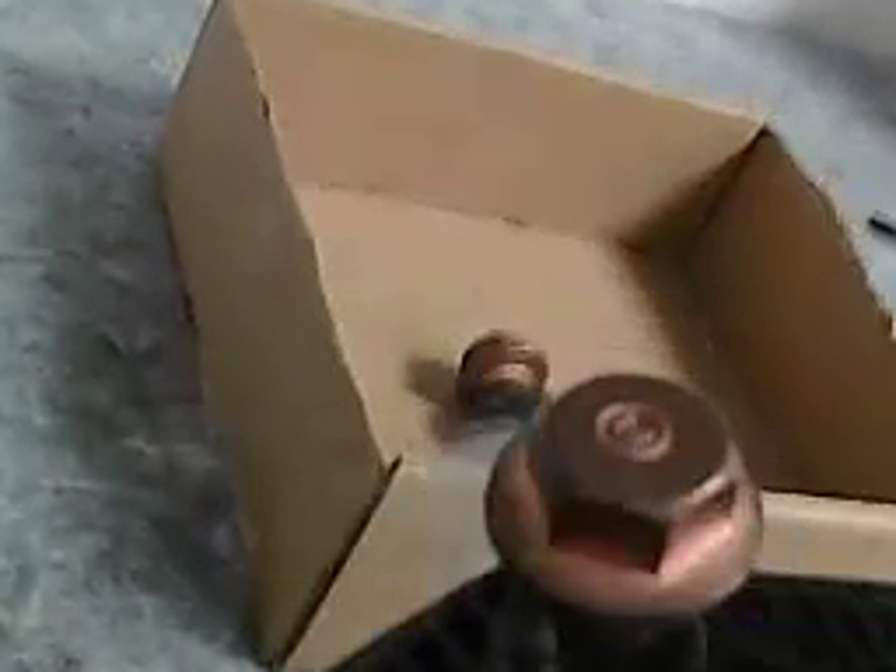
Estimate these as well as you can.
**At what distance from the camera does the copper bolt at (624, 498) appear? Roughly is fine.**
5 inches

